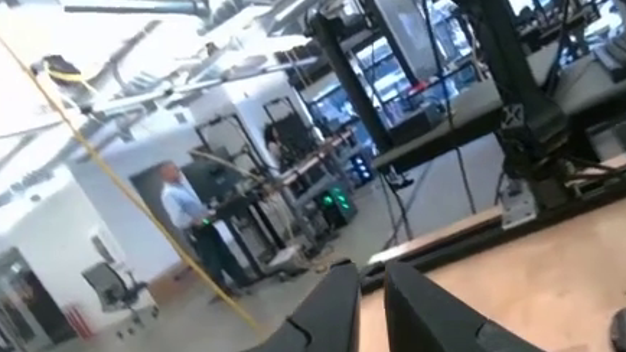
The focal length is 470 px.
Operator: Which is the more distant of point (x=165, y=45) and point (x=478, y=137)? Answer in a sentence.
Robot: My answer is point (x=165, y=45).
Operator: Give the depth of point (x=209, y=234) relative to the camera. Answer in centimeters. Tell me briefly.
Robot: 492 cm, roughly.
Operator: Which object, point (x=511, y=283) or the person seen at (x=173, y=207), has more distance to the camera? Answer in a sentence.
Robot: I'd go with the person seen at (x=173, y=207).
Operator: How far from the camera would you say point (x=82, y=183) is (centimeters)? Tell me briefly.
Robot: Close to 538 cm.
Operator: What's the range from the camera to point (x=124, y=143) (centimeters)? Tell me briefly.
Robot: Maybe 523 cm.
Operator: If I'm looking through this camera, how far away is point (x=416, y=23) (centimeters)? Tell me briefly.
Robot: About 120 cm from the camera.
